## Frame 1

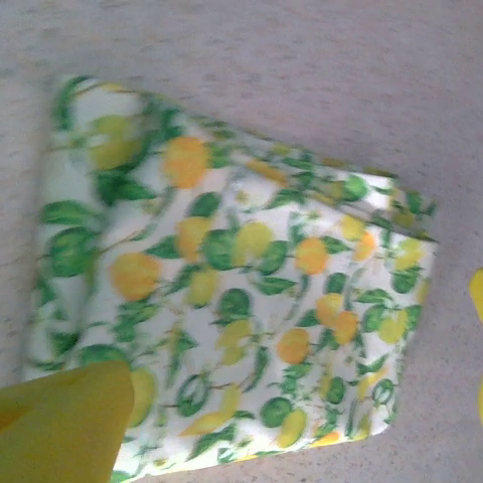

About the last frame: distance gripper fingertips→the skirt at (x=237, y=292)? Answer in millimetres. 114
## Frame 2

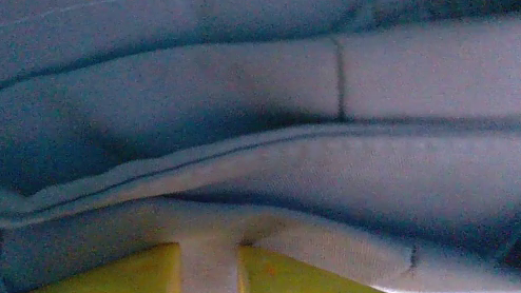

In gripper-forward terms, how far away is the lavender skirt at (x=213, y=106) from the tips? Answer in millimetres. 7
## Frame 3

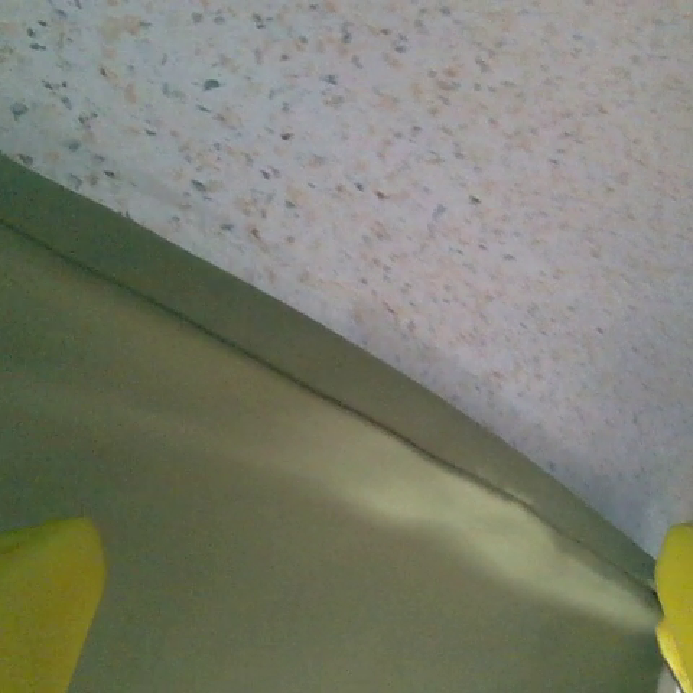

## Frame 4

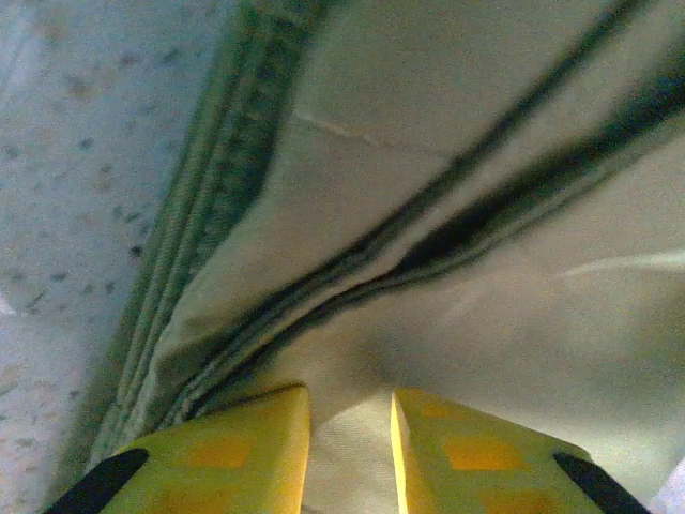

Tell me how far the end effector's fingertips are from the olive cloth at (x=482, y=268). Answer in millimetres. 43
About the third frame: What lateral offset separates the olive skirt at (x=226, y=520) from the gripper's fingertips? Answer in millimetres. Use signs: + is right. -44
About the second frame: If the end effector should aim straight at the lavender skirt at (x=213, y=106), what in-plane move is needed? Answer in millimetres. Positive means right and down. (1, -37)
